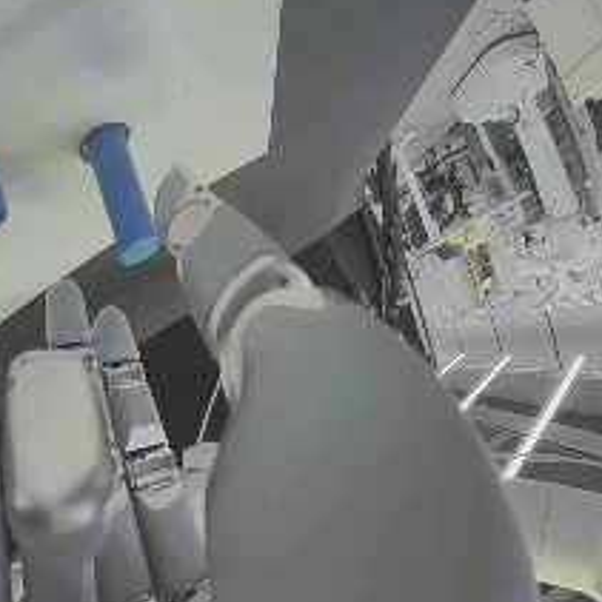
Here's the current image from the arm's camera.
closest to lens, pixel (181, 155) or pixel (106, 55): pixel (106, 55)
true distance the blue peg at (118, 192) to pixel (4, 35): 6.3 cm
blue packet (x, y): not visible
